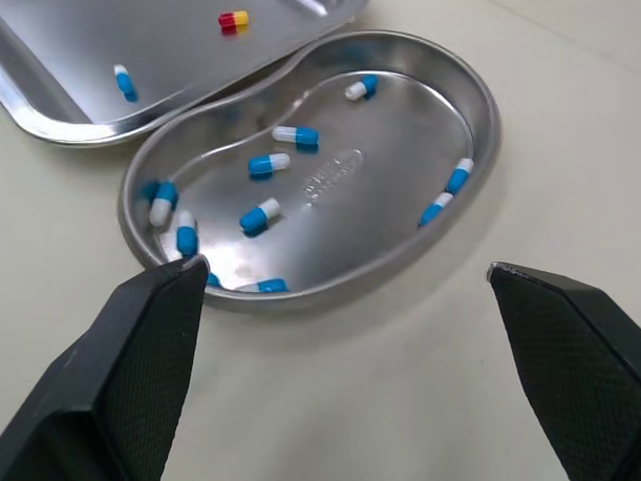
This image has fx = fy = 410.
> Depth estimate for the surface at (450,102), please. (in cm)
21.1
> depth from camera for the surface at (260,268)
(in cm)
17.0
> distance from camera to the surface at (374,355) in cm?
14.8
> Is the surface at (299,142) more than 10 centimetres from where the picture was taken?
yes
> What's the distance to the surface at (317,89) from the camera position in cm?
22.4
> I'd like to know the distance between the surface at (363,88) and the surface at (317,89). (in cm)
2.5
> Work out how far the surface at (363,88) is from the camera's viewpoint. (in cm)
22.1
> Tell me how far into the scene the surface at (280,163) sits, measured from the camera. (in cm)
19.6
